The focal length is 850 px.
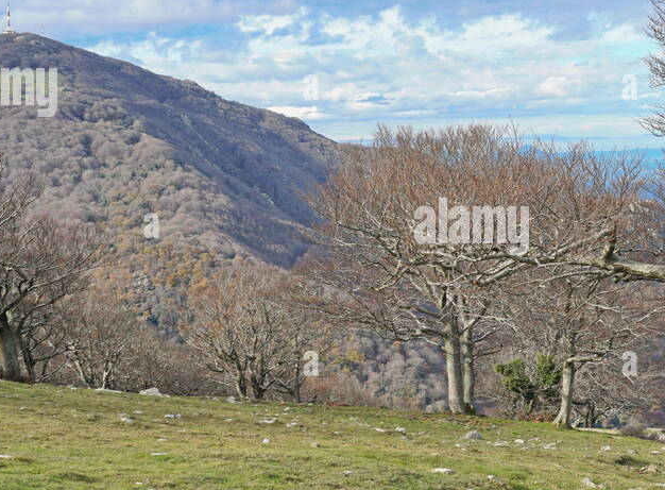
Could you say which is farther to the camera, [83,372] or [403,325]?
[83,372]

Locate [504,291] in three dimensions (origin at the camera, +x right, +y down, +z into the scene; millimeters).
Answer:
(5445, 1486, 26572)

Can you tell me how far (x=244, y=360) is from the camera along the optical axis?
48403mm

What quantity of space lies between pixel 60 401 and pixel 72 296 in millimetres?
27257

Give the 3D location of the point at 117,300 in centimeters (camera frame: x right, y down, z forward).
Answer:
(-1596, 425, 6777)

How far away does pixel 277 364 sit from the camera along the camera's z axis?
49.2 metres

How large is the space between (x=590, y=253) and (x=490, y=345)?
31.5 metres

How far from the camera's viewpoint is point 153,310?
81.9 metres

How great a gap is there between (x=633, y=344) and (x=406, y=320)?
37.3ft

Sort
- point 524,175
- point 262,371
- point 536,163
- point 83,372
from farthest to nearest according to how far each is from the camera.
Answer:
point 83,372, point 262,371, point 536,163, point 524,175

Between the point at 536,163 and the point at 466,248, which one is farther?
the point at 536,163

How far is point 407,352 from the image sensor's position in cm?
7873

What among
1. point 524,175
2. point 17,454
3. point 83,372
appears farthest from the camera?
point 83,372

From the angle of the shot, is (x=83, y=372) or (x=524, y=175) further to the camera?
(x=83, y=372)

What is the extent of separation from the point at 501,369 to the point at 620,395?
21.7ft

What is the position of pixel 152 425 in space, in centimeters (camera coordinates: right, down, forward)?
(-504, 517, 2524)

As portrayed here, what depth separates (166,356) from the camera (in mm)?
62103

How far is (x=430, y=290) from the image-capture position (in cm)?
3504

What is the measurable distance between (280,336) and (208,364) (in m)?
5.50

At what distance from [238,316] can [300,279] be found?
5733 millimetres

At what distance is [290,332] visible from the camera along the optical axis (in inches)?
1880

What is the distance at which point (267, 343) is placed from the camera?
4772 centimetres

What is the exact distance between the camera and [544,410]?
144 ft
